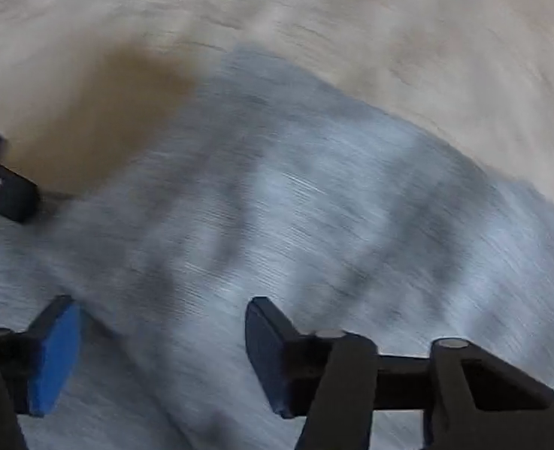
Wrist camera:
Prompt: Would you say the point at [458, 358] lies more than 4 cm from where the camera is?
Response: Yes.

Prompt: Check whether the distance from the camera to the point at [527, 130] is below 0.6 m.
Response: Yes.

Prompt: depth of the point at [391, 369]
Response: About 9.4 cm.

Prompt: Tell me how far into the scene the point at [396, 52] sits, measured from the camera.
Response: About 34.9 cm.

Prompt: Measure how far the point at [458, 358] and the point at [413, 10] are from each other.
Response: About 33.5 cm.

